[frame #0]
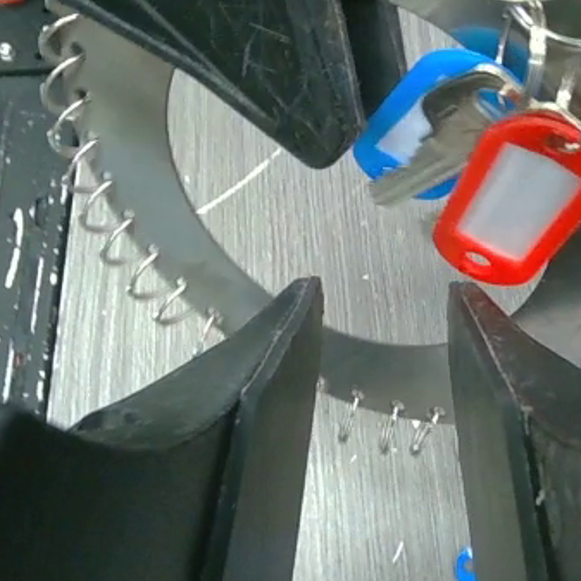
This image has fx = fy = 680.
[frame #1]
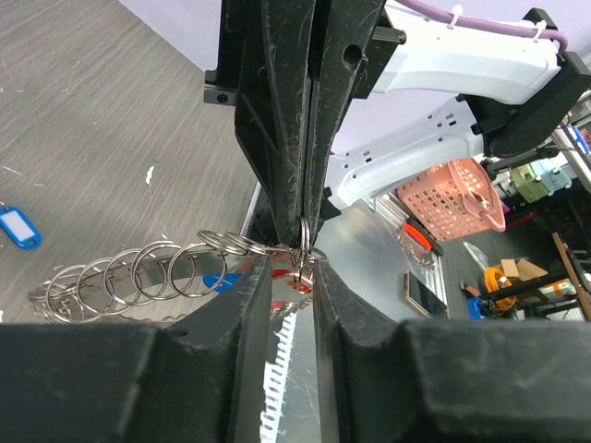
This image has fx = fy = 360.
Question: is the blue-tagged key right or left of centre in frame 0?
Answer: right

